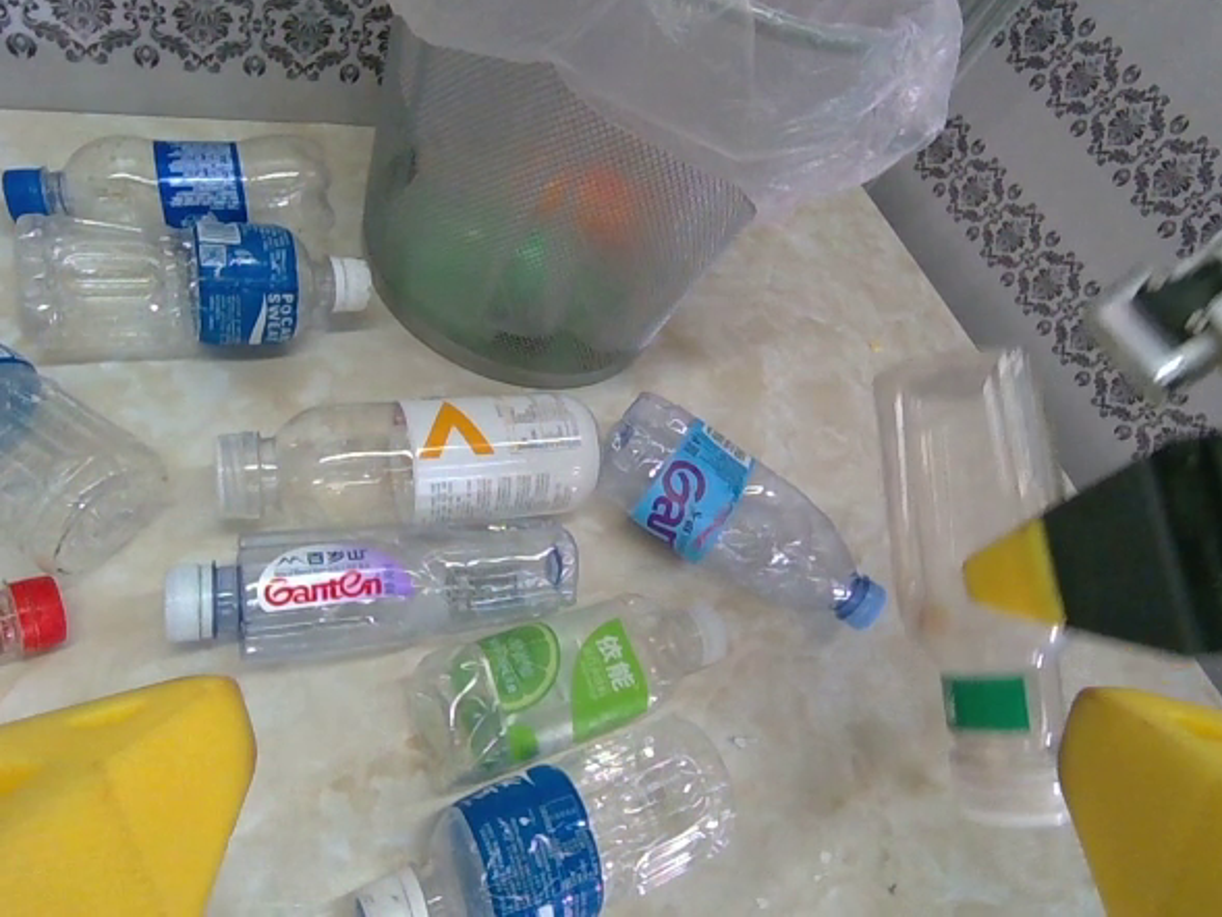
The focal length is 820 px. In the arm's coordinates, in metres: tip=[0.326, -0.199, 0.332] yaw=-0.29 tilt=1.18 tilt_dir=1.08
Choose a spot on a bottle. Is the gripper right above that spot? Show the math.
Bottle: at (693, 490)
Spot straight below the gripper: below the picture
Offset right in the picture ~ 0.149 m
Offset up in the picture ~ 0.233 m
Picture right, in the arm's axes = (cos(yaw), sin(yaw)) = (cos(-0.29), sin(-0.29)) = (0.958, -0.286)
Picture up, in the arm's axes = (-sin(yaw), cos(yaw)) = (0.286, 0.958)
Move = offset right * picture right + offset up * picture up = 0.149 * (0.958, -0.286) + 0.233 * (0.286, 0.958) = (0.209, 0.181) m
New position = tip + move = (0.326, -0.199) + (0.209, 0.181) = (0.535, -0.018) m
Length of the move = sqrt(0.209**2 + 0.181**2) = 0.276 m
Lined up (within 0.02 m)? 0.276 >= 0.02, so no
